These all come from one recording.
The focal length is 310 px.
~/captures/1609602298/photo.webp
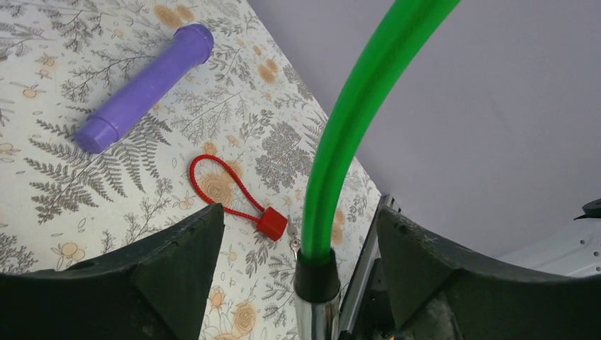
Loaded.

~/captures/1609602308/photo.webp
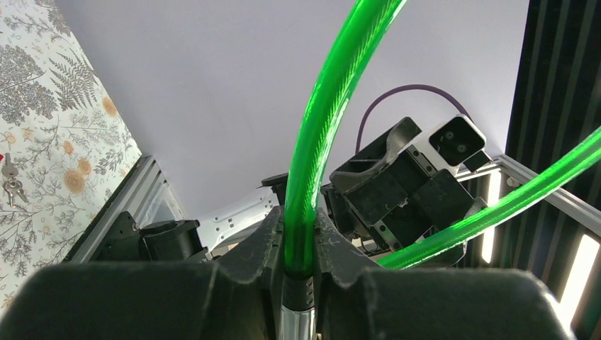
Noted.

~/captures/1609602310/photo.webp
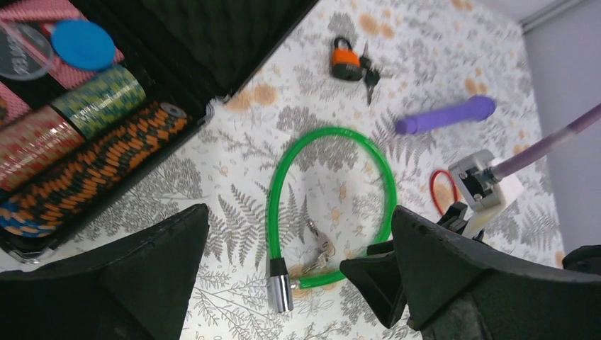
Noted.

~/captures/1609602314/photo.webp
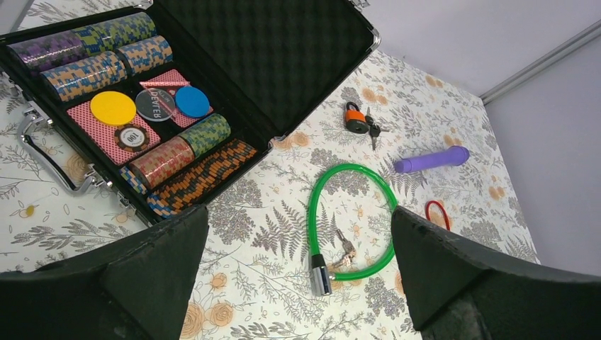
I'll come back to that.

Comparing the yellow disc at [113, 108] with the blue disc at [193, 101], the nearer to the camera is the yellow disc.
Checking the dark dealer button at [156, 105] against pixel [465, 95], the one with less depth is the dark dealer button at [156, 105].
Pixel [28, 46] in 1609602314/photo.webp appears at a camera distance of 13.6 in.
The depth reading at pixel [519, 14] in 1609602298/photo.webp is 19.4 in.
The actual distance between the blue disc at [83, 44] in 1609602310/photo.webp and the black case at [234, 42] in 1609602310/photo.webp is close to 5.7 in.
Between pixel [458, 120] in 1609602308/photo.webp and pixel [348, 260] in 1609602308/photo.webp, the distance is 11.3 in.
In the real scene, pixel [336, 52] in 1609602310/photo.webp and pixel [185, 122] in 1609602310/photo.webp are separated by 10.0 in, point to point.
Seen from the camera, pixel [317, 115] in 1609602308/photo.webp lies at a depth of 3.9 in.
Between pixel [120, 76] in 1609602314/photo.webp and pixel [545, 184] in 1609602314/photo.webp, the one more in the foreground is pixel [120, 76] in 1609602314/photo.webp.
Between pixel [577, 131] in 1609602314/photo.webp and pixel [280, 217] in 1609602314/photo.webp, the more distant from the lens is pixel [577, 131] in 1609602314/photo.webp.
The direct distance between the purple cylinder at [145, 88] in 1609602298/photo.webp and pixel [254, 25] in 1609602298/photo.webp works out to 14.1 in.
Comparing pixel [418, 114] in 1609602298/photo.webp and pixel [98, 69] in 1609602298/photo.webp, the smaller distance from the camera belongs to pixel [98, 69] in 1609602298/photo.webp.
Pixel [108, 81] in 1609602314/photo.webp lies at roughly 15.2 in from the camera.
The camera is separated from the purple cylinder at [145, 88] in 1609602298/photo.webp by 12.2 in.
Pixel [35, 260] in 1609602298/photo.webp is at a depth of 8.4 in.
